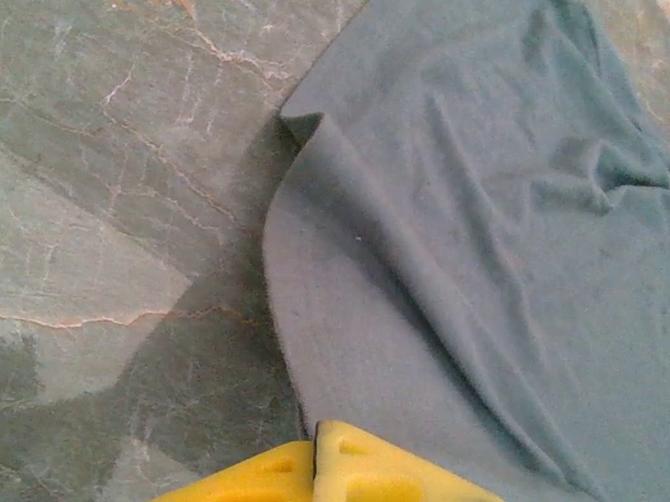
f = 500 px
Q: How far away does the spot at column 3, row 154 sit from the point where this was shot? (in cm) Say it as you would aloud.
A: sixteen centimetres
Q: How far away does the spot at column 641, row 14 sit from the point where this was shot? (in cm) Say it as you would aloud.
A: fifty centimetres
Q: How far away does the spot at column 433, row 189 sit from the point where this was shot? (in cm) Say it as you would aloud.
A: twenty-seven centimetres
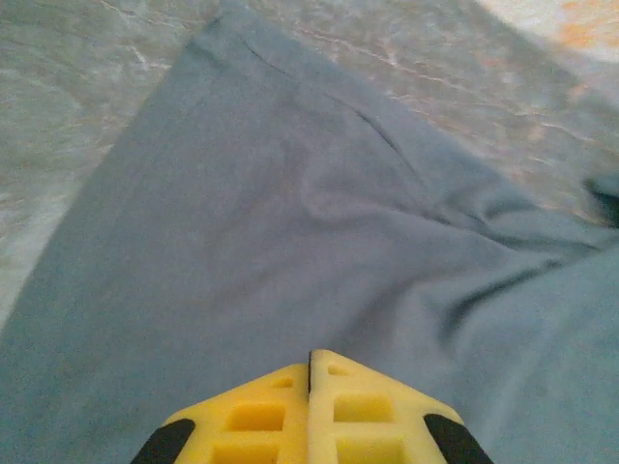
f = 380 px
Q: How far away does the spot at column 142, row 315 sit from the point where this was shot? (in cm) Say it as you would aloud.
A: eighteen centimetres
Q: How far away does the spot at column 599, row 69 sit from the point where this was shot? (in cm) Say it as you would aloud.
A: thirty-three centimetres
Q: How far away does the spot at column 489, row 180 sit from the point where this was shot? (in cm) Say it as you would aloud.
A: twenty-seven centimetres
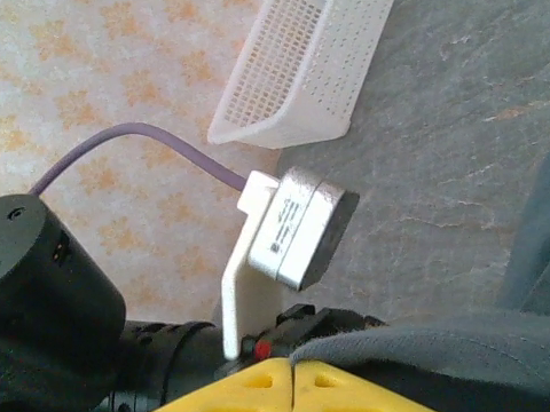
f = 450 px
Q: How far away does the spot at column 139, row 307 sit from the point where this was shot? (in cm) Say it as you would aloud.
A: seventy centimetres
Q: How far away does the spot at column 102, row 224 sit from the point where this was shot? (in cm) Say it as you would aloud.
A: sixty-seven centimetres
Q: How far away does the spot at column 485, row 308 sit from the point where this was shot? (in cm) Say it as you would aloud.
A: thirty-one centimetres
